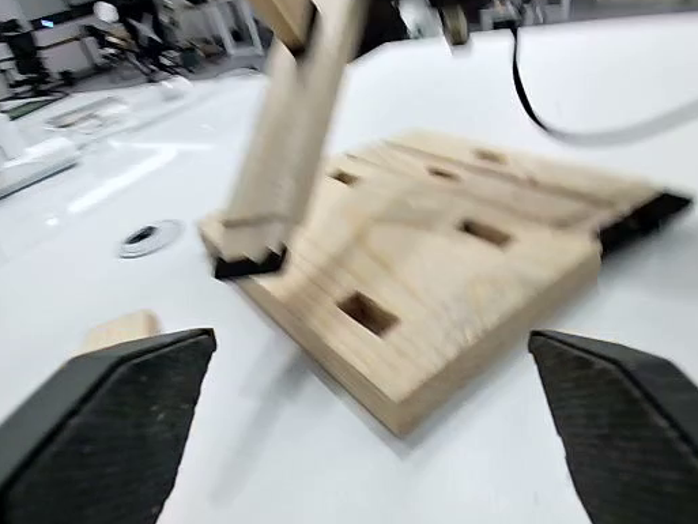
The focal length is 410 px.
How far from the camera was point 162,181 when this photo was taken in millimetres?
497

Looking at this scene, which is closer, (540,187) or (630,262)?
(630,262)

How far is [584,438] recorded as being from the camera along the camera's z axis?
0.07 m

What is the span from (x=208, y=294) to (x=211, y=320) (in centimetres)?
2.9

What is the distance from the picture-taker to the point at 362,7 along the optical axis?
23.7 cm

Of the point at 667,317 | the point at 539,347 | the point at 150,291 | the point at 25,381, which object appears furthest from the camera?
the point at 150,291

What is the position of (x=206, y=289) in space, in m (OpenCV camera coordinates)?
(-0.098, 0.019, 0.287)

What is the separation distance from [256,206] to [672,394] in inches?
6.55

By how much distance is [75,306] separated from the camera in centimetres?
31.0

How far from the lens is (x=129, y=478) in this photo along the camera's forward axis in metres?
0.06

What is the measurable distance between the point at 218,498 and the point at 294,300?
98 millimetres

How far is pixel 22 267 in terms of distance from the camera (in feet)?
1.29

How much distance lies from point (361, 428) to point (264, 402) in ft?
0.17

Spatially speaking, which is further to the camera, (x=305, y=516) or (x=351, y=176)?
(x=351, y=176)

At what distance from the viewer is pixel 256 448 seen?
0.17m

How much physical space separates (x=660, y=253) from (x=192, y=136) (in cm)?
59.7

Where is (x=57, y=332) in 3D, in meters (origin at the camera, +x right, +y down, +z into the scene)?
(-0.199, 0.049, 0.287)

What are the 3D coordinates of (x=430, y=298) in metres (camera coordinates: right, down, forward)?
(0.038, 0.017, 0.191)

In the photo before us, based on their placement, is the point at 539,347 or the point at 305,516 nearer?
the point at 539,347

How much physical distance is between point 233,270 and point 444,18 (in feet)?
0.58

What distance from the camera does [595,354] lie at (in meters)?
0.07

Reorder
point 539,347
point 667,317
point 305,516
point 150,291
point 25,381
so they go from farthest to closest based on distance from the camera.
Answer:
point 150,291
point 25,381
point 667,317
point 305,516
point 539,347

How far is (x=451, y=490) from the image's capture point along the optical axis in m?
0.14
